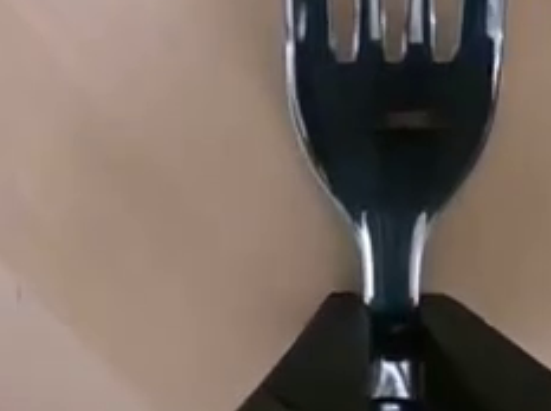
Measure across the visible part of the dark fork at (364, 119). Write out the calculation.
Real span ≈ 2.3 cm
Edge pixels: (294, 118), (490, 121)
Span in pixels = sqrt((490 - 294)^2 + (121 - 118)^2) = 196 px
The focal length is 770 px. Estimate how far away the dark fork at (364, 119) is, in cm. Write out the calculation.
Distance from the camera = focal length * real span / span in pixels = 770 * 2.3 / 196 = 9.0 cm
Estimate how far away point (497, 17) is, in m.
0.09
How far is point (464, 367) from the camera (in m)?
0.08
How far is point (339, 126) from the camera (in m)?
0.09
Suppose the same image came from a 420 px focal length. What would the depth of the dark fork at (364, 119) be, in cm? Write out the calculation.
Distance from the camera = focal length * real span / span in pixels = 420 * 2.3 / 196 = 4.9 cm
